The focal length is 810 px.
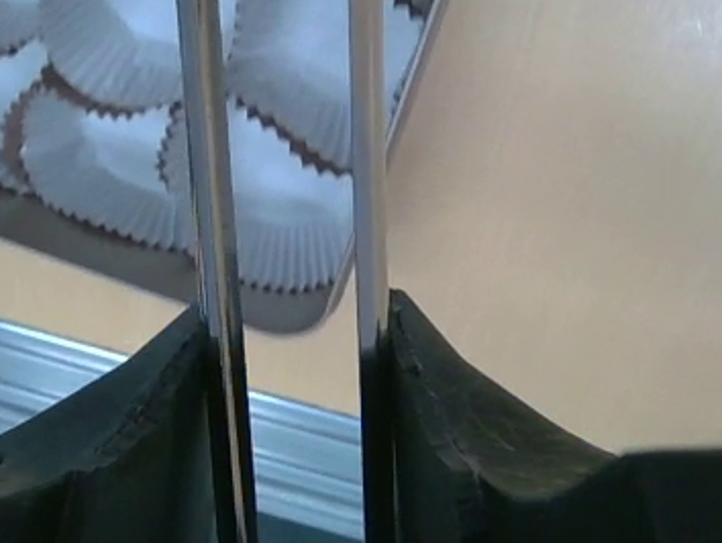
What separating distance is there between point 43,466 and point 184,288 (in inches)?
8.25

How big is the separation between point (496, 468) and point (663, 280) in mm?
245

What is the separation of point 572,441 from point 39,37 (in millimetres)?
233

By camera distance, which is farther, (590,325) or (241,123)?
(590,325)

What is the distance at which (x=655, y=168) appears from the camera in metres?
0.27

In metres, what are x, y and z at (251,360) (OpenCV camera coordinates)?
(-0.050, 0.040, 0.370)

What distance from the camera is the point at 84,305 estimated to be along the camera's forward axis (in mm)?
371

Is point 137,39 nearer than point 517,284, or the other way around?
point 137,39

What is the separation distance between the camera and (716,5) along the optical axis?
233 mm

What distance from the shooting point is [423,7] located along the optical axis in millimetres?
224

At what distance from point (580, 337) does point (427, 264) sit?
0.07m

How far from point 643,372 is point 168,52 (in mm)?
220

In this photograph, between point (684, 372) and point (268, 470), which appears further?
point (268, 470)

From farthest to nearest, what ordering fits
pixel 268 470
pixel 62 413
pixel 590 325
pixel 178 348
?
pixel 268 470 → pixel 590 325 → pixel 178 348 → pixel 62 413

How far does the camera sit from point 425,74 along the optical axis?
0.27 metres

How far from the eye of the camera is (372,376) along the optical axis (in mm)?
119

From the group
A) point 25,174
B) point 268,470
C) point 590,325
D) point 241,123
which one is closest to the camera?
point 241,123

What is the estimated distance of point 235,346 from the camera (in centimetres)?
13.0

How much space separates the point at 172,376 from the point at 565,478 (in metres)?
0.05

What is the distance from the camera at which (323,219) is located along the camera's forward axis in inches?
11.58

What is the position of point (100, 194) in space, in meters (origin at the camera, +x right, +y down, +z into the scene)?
(-0.098, -0.029, 0.299)

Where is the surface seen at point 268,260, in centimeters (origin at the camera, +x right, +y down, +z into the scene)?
(-3.4, -0.4, 29.7)

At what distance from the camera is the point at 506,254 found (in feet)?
1.00
